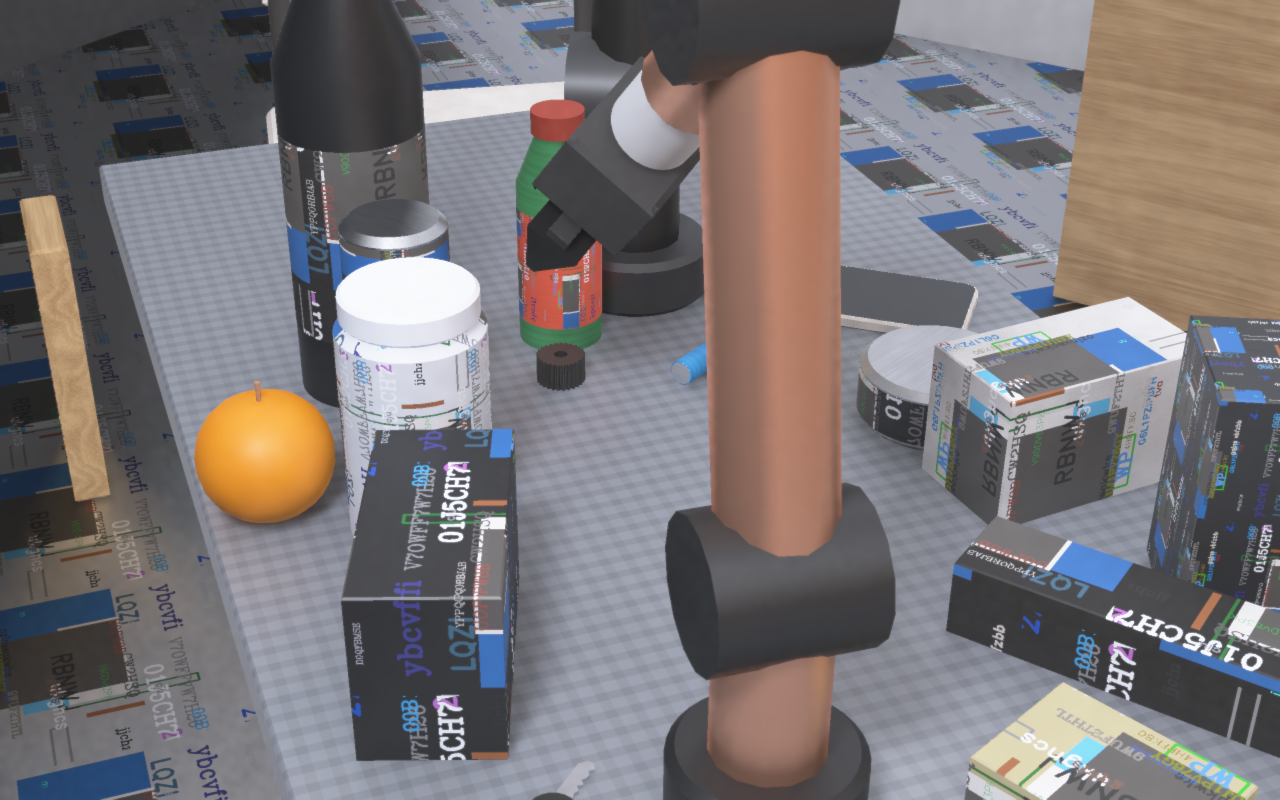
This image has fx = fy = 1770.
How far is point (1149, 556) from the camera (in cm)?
84.5
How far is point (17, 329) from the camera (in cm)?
267.7
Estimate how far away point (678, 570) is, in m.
0.642
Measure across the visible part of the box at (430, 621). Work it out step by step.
Actual size ≈ 14.6 cm
Endpoints: (430, 430), (430, 759)
Size in pixels = 759 - 430 = 329 px
